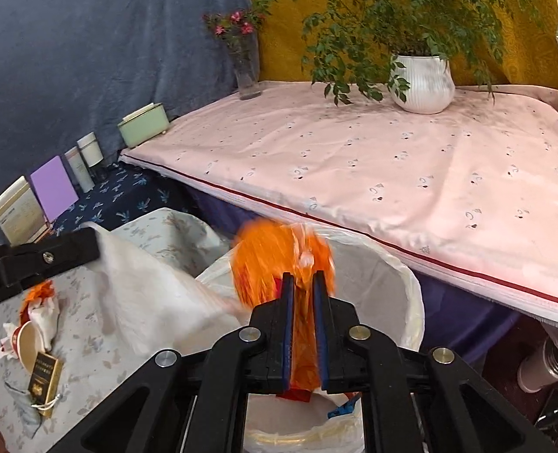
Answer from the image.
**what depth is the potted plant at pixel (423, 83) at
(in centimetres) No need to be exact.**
45 centimetres.

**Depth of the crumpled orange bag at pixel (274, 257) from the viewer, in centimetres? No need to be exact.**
14 centimetres.

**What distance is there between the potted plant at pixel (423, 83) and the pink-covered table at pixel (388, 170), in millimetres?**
275 millimetres.

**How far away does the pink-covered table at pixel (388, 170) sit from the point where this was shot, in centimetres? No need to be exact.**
36 centimetres.

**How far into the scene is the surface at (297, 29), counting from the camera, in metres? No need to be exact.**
0.84 metres.

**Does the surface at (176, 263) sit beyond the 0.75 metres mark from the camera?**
No.

